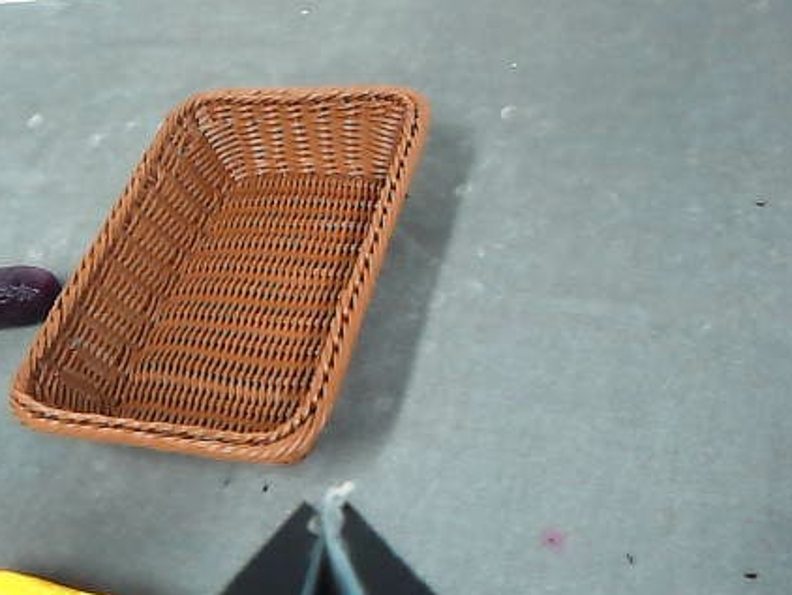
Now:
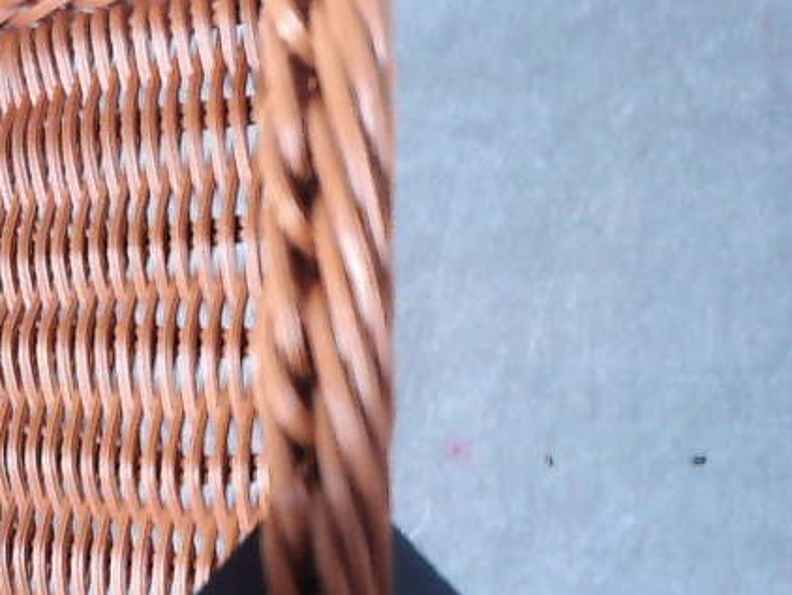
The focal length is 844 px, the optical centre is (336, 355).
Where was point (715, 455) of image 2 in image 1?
[764, 573]
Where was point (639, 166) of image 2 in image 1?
[713, 364]
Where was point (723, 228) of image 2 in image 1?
[775, 416]
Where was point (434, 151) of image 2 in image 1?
[555, 326]
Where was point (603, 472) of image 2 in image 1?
[674, 573]
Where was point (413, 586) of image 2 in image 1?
on the gripper
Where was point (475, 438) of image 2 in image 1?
[570, 533]
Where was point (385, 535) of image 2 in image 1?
on the gripper
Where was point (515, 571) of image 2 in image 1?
out of view
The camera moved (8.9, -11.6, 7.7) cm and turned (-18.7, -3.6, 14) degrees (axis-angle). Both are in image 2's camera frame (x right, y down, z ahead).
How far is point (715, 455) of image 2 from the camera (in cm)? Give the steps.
Match in image 1: (764, 573)
Lens distortion: small
Corrected for the turn = (764, 573) rotated by (18.7, 3.6, -14) degrees = (836, 179)
Shift in y = 179 - 455 = -276 px
Pixels from centre = 179 - 355 = -176 px
Depth = (focal length * move down - pixels from centre * move ahead) / shift = (844 * (-11.6) - (-176) * 7.7) / (-276) = (-9790.4 - (-1355.2)) / (-276) = -8435.2 / (-276) = 30.6 cm
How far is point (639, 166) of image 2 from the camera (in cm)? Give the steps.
Match in image 1: (713, 364)
Lens distortion: small
Corrected for the turn = (713, 364) rotated by (18.7, 3.6, -14) degrees = (763, -34)
Shift in y = -34 - 166 = -200 px
Pixels from centre = -34 - 355 = -389 px
Depth = (focal length * move down - pixels from centre * move ahead) / shift = (844 * (-11.6) - (-389) * 7.7) / (-200) = (-9790.4 - (-2995.3)) / (-200) = -6795.1 / (-200) = 34.0 cm
